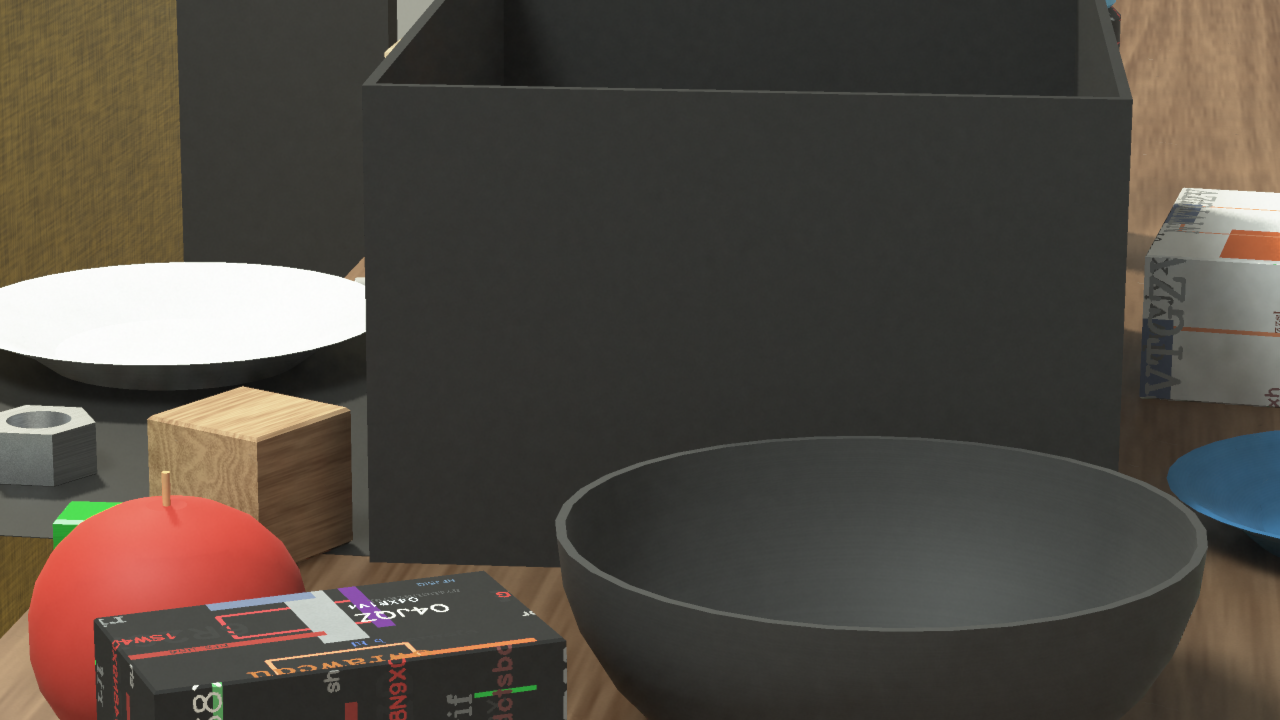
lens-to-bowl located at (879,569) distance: 3.8 feet
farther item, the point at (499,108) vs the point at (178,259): the point at (178,259)
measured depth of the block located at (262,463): 4.1 feet
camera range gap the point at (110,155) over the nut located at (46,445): 4.0 feet
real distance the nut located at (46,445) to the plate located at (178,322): 0.8 feet
